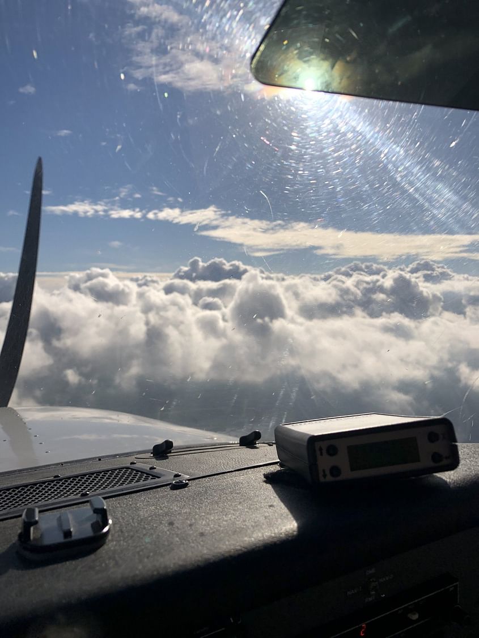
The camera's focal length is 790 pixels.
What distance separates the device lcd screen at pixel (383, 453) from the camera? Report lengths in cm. 68.2 centimetres.
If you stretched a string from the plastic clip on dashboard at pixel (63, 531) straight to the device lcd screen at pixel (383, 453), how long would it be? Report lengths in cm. 27.6 centimetres.
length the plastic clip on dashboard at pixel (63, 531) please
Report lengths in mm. 71 millimetres.
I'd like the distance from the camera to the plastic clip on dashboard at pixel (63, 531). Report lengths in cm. 59.1 centimetres.
